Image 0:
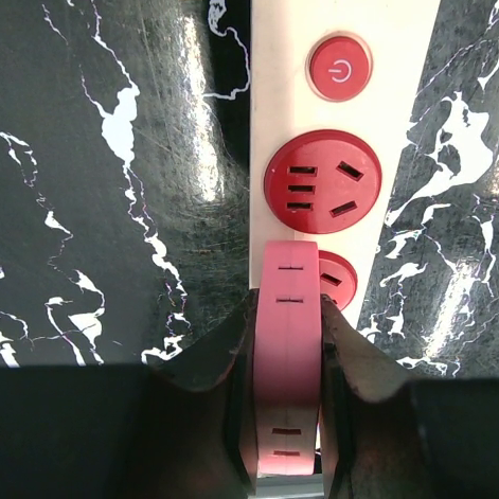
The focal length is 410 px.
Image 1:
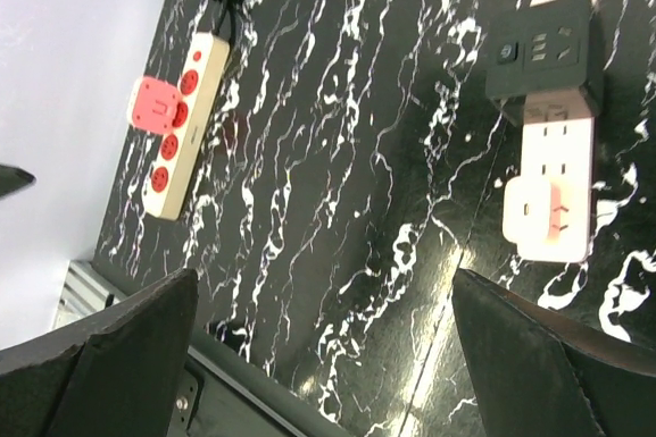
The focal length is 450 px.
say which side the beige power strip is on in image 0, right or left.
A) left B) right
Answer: B)
